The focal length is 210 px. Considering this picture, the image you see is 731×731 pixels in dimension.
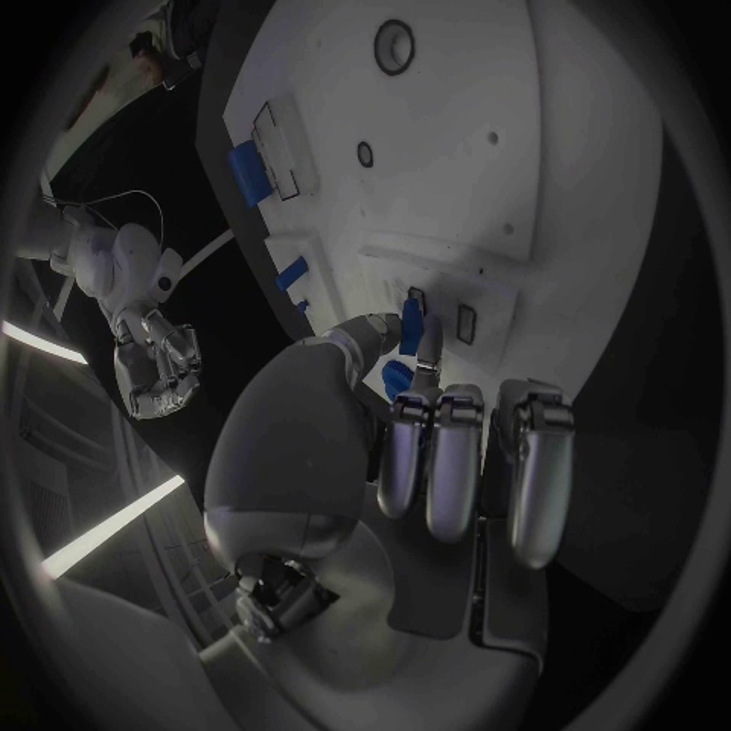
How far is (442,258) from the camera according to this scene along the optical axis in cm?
11.0

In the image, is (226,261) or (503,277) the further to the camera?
(226,261)

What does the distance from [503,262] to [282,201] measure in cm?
22.9

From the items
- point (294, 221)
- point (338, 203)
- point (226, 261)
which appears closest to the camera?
point (338, 203)

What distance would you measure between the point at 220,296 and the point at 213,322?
5.36 inches

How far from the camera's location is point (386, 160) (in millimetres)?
87

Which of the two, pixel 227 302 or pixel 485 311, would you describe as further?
pixel 227 302

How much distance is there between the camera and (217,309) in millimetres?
1073

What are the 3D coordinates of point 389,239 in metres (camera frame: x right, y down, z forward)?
(0.014, -0.069, 0.131)

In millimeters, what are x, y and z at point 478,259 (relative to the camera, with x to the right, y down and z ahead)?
(57, -44, 93)

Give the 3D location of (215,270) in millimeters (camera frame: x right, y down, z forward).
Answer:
(-956, -478, 1031)

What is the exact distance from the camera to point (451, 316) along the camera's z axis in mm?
119

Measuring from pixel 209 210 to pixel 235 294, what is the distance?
464mm

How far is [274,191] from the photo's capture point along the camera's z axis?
19.4 cm

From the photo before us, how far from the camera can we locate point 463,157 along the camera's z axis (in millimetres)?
62

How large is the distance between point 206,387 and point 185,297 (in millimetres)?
465

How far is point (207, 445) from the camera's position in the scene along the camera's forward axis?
3.590 ft

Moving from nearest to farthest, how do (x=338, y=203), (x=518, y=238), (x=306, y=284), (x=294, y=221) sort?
1. (x=518, y=238)
2. (x=338, y=203)
3. (x=294, y=221)
4. (x=306, y=284)

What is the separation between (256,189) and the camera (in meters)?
0.174

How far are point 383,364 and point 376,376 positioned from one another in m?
0.044

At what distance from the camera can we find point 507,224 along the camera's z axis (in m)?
0.065

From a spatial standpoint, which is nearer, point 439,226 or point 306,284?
point 439,226

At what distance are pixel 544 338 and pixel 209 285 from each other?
1485 mm
